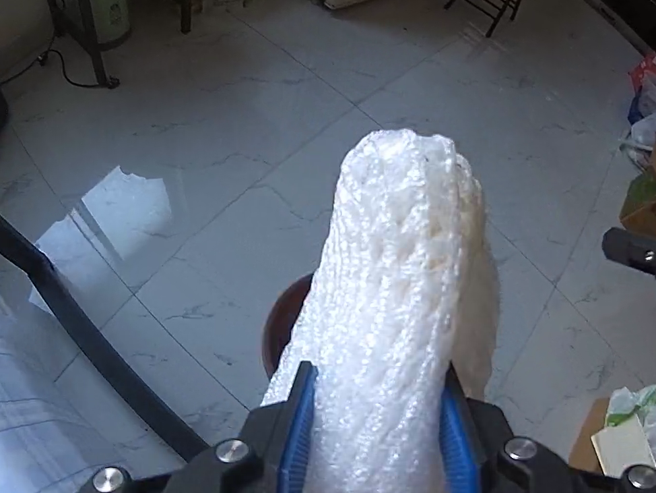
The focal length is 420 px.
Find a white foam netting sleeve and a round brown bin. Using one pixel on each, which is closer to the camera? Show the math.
White foam netting sleeve: at (402, 299), depth ≈ 11.7 cm
Round brown bin: at (282, 317), depth ≈ 65.7 cm
Depths: 11.7 < 65.7
Closer: white foam netting sleeve
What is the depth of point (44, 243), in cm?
75.7
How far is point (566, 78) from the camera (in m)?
1.59
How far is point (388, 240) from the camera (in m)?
0.12
